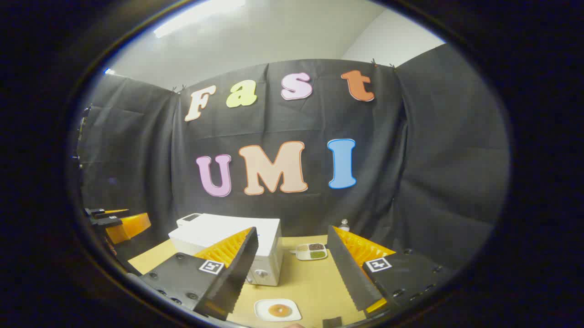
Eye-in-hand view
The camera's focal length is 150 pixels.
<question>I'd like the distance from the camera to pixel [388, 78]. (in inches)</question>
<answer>26.8 in.</answer>
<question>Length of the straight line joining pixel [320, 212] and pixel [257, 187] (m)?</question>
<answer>0.401 m.</answer>
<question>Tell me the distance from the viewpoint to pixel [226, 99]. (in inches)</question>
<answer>30.2 in.</answer>
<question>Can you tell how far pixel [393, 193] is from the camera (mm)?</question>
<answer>722 mm.</answer>
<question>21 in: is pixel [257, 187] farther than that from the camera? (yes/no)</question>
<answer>Yes.</answer>
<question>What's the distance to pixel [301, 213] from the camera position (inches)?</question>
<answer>31.6 in.</answer>
